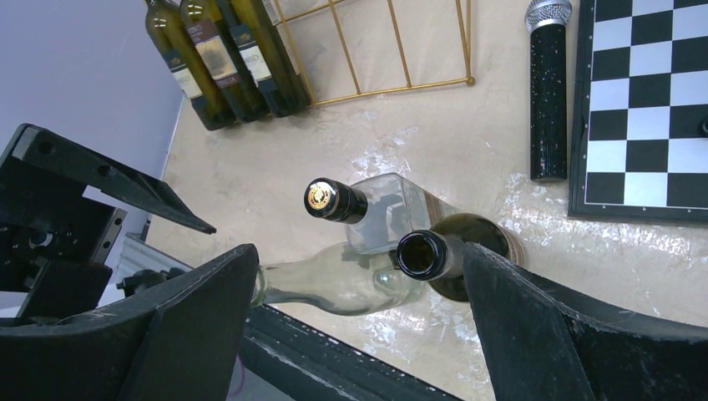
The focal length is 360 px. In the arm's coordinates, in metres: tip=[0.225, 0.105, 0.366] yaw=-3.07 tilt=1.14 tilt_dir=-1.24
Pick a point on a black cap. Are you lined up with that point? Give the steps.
Black cap: pixel (335, 202)
Spot straight below the gripper: (411, 278)
Offset right in the picture: about -0.058 m
Offset up in the picture: about 0.053 m
Picture right, in the arm's axes = (cos(yaw), sin(yaw)) = (cos(-3.07), sin(-3.07)) = (-0.997, -0.072)
Picture up, in the arm's axes = (-sin(yaw), cos(yaw)) = (0.072, -0.997)
Move = offset right * picture right + offset up * picture up = -0.058 * (-0.997, -0.072) + 0.053 * (0.072, -0.997) = (0.062, -0.049) m
Goal = tip + move = (0.225, 0.105) + (0.062, -0.049) = (0.287, 0.056) m
Distance to move = sqrt(0.062^2 + (-0.049)^2) = 0.079 m
Lined up (within 0.02 m)? 0.079 >= 0.02, so no
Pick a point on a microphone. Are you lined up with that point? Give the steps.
Microphone: pixel (552, 28)
Spot straight below the gripper: (411, 278)
Offset right in the picture: about 0.102 m
Offset up in the picture: about 0.297 m
Picture right, in the arm's axes = (cos(yaw), sin(yaw)) = (cos(-3.07), sin(-3.07)) = (-0.997, -0.072)
Picture up, in the arm's axes = (-sin(yaw), cos(yaw)) = (0.072, -0.997)
Move = offset right * picture right + offset up * picture up = 0.102 * (-0.997, -0.072) + 0.297 * (0.072, -0.997) = (-0.080, -0.303) m
Goal = tip + move = (0.225, 0.105) + (-0.080, -0.303) = (0.145, -0.198) m
Distance to move = sqrt((-0.080)^2 + (-0.303)^2) = 0.313 m
Lined up (within 0.02 m)? 0.313 >= 0.02, so no
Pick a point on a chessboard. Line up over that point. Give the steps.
Chessboard: pixel (640, 121)
Spot straight below the gripper: (411, 278)
Offset right in the picture: about 0.170 m
Offset up in the picture: about 0.172 m
Picture right, in the arm's axes = (cos(yaw), sin(yaw)) = (cos(-3.07), sin(-3.07)) = (-0.997, -0.072)
Picture up, in the arm's axes = (-sin(yaw), cos(yaw)) = (0.072, -0.997)
Move = offset right * picture right + offset up * picture up = 0.170 * (-0.997, -0.072) + 0.172 * (0.072, -0.997) = (-0.157, -0.184) m
Goal = tip + move = (0.225, 0.105) + (-0.157, -0.184) = (0.068, -0.079) m
Distance to move = sqrt((-0.157)^2 + (-0.184)^2) = 0.242 m
Lined up before moving (within 0.02 m)? 0.242 >= 0.02, so no
